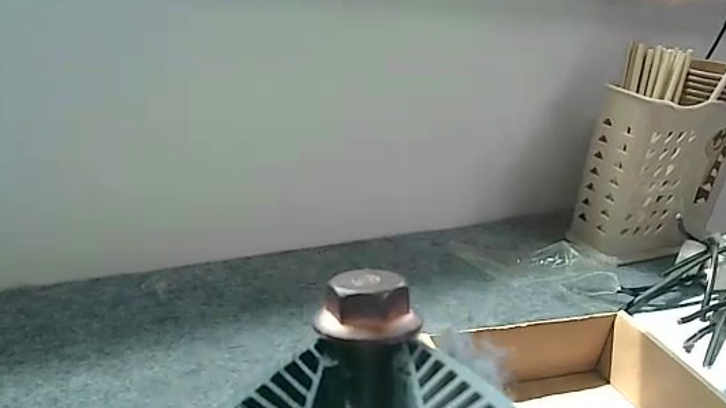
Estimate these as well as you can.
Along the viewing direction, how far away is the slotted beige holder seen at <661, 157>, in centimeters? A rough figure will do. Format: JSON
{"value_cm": 56}

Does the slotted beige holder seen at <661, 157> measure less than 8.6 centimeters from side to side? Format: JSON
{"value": false}

